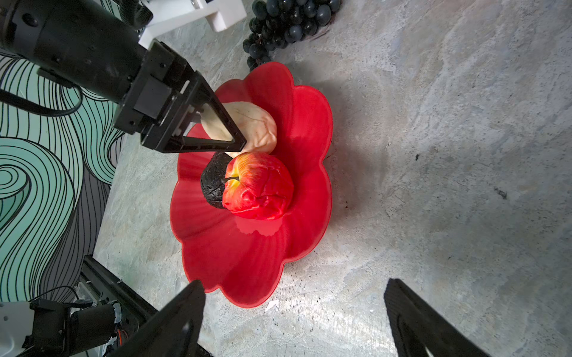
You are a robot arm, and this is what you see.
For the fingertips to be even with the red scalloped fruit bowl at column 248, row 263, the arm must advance 10 cm.
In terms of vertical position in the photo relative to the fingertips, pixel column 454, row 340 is further down.
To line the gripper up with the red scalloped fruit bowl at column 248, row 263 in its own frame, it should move 5 cm left and 9 cm down.
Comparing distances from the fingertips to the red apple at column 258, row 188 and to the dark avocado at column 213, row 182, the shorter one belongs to the red apple.
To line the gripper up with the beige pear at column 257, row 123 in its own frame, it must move 4 cm up.
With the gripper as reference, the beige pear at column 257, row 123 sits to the left.
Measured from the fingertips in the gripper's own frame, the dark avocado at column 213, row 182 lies 10 cm left, 3 cm down and 16 cm forward.
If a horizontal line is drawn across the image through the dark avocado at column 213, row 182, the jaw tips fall below it.
